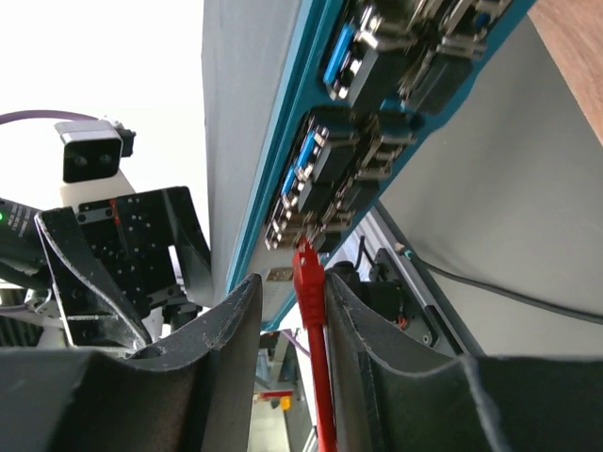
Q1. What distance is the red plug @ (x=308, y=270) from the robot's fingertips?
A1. The gap between the jaw tips and the red plug @ (x=308, y=270) is about 0.6 in.

